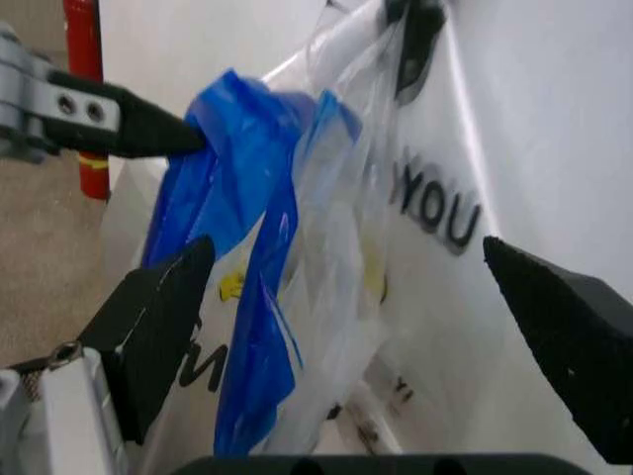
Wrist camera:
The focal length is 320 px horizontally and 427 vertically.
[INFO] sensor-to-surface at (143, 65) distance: 658 mm
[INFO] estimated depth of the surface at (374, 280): 331 mm
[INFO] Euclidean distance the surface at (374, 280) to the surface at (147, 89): 586 mm
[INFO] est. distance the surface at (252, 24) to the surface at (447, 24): 278 mm
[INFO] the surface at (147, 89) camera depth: 662 mm
